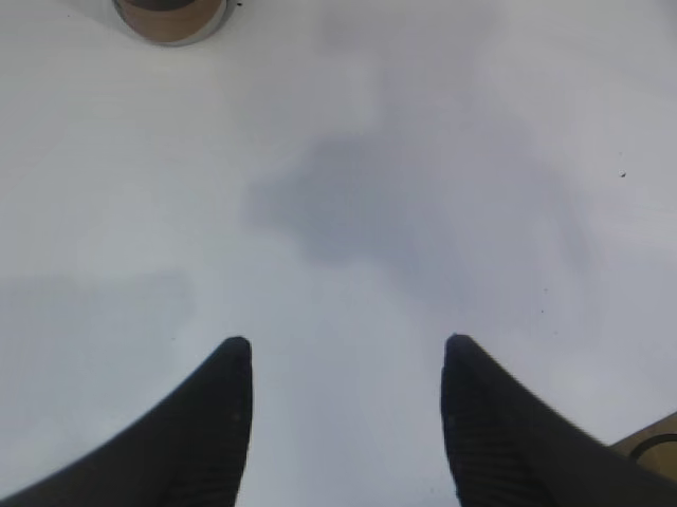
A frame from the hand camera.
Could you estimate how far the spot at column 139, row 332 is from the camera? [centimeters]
around 23.2 cm
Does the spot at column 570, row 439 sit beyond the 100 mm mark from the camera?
no
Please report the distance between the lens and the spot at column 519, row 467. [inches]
around 2.9 in
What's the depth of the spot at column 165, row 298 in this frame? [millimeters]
around 236 mm
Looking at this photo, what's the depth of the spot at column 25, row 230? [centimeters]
around 23.1 cm
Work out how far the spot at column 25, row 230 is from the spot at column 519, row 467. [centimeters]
around 22.9 cm
